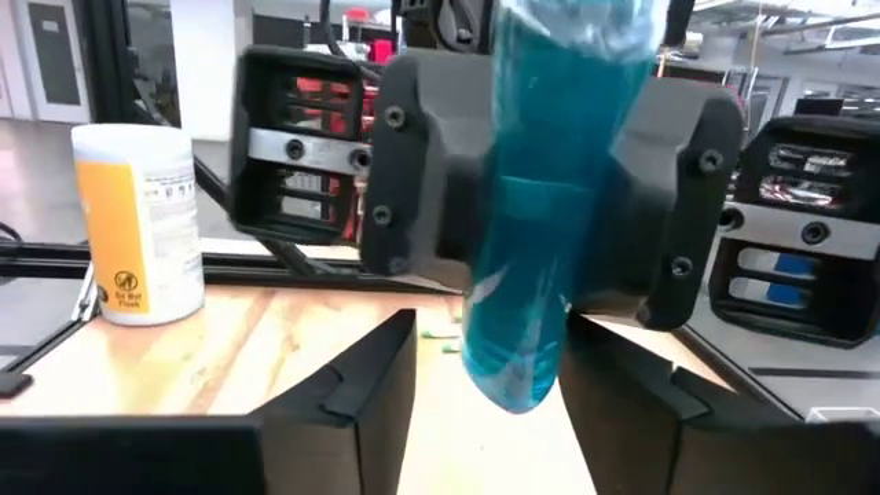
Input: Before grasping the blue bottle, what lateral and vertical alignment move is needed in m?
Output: right 0.011 metres, up 0.061 metres
